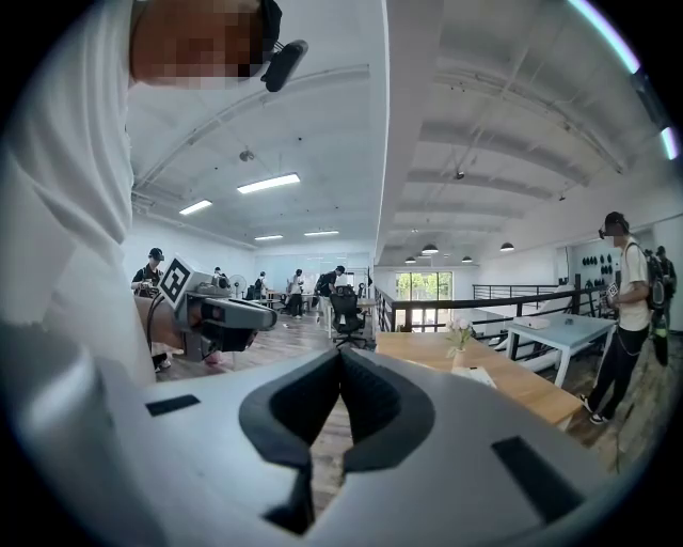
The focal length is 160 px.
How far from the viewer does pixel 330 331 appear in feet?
10.439

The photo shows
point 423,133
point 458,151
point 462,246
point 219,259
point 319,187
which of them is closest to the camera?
point 423,133

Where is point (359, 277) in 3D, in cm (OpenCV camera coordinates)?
(64.1, 27.4, 585.7)

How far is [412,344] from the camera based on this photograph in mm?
1061

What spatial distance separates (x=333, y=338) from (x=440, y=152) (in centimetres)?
427.3

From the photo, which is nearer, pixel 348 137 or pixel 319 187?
pixel 348 137

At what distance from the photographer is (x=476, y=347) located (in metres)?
0.849

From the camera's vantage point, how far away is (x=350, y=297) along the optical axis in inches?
103.64

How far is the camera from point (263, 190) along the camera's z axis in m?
3.891

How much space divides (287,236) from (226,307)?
258.11 inches

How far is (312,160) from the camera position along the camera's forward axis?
9.603ft

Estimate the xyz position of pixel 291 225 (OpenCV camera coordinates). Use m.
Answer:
(-2.009, -1.771, 6.231)

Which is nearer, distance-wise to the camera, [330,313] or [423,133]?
[423,133]

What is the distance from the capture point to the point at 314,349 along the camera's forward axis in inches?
105.47

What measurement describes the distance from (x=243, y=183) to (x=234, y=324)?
458.4cm

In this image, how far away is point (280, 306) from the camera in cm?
597.9

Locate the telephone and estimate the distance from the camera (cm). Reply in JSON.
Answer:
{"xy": [476, 374], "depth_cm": 48.9}

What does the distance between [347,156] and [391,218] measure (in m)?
1.717
